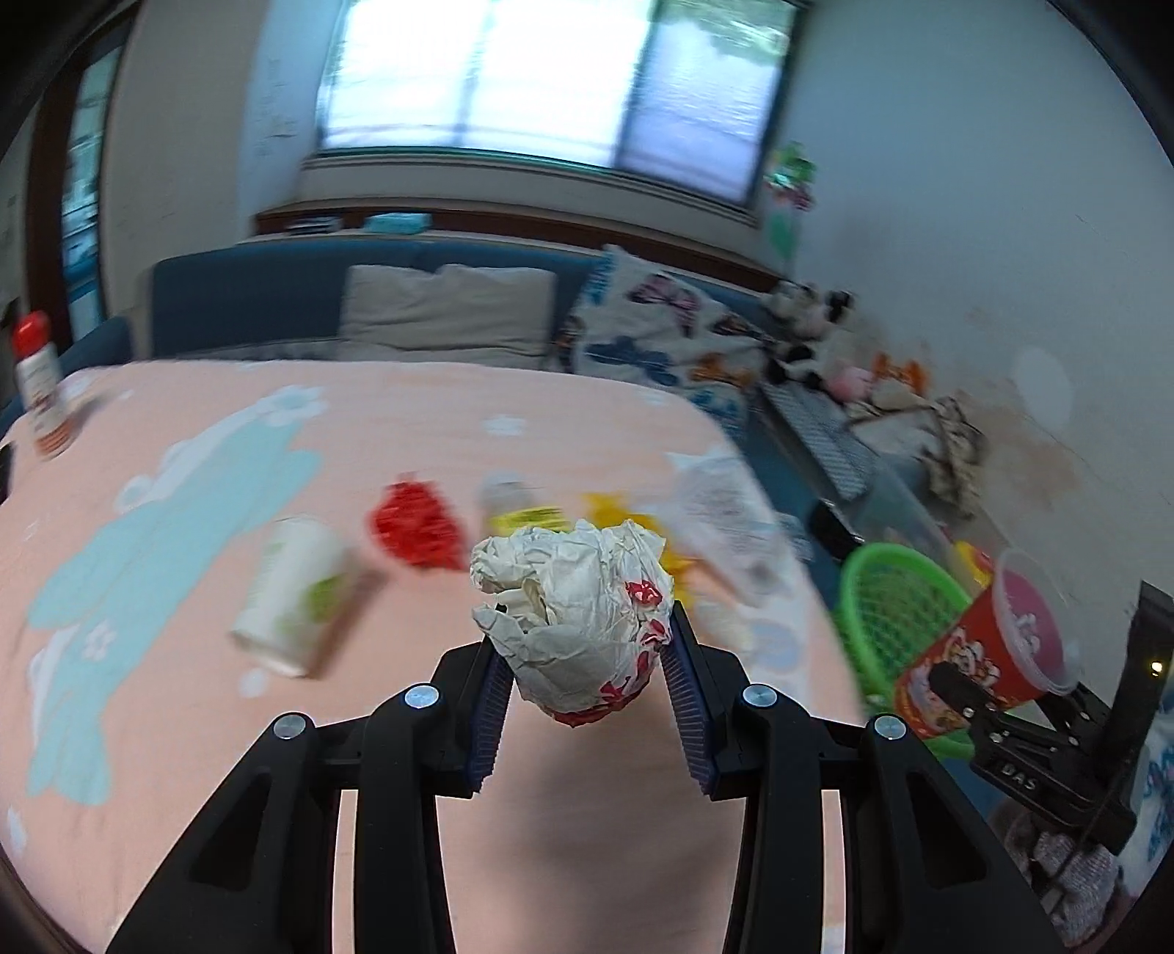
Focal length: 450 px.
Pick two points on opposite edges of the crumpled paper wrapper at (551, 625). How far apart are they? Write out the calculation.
True size: about 4.0 cm
Edges: (485, 633), (670, 613)
Size in the image = sqrt((670 - 485)^2 + (633 - 613)^2) = 186 px
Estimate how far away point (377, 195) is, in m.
1.44
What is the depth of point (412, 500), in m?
0.29
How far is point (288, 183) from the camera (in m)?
1.19
